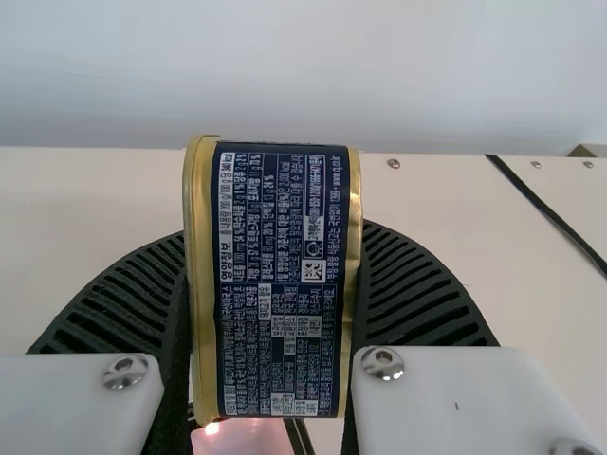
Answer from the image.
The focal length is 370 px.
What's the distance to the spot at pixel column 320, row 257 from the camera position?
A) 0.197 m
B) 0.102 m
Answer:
B
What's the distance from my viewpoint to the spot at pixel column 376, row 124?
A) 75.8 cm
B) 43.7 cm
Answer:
B
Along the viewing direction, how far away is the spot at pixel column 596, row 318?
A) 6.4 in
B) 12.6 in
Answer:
B
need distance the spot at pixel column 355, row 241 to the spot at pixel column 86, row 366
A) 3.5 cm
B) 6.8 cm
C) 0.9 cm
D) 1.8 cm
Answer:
B
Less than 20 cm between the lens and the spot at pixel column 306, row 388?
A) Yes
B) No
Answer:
A
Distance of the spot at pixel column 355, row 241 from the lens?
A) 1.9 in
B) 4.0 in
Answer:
B
